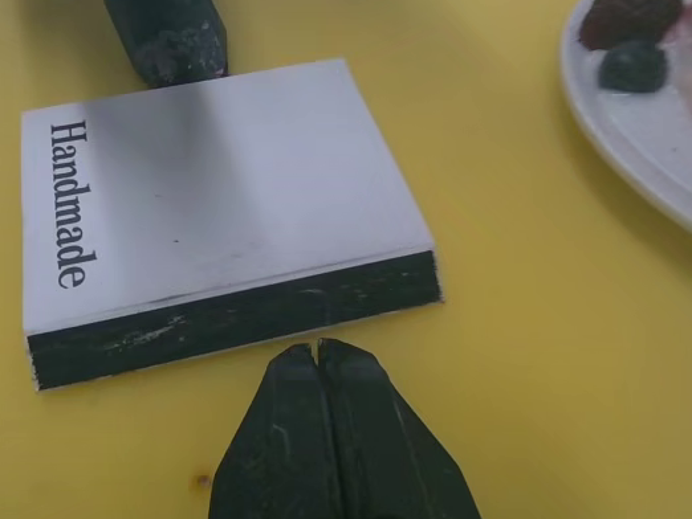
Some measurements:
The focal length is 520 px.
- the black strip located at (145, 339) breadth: 0.4 in
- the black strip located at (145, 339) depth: 4.0 in
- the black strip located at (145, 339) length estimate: 3.3 in
